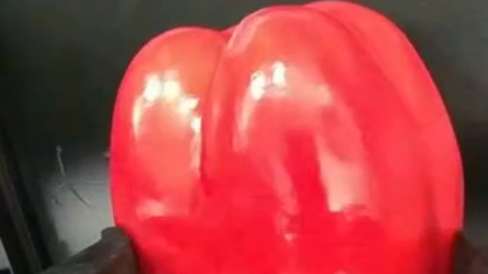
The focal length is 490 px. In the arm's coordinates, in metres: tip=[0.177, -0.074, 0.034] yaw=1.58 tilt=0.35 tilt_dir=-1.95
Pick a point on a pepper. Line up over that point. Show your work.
Pepper: at (285, 191)
Where the gripper would land: (298, 250)
Offset right in the image: about 0.001 m
Offset up in the image: about 0.018 m
Image right, in the arm's axes = (cos(yaw), sin(yaw)) = (cos(1.58), sin(1.58)) = (-0.009, 1.000)
Image up, in the arm's axes = (-sin(yaw), cos(yaw)) = (-1.000, -0.009)
Move = offset right * image right + offset up * image up = 0.001 * (-0.009, 1.000) + 0.018 * (-1.000, -0.009) = (-0.018, 0.001) m
Goal = tip + move = (0.177, -0.074) + (-0.018, 0.001) = (0.159, -0.073) m
Length of the move = sqrt((-0.018)^2 + 0.001^2) = 0.018 m
Lined up to begin with (within 0.02 m)? 0.018 < 0.02, so yes
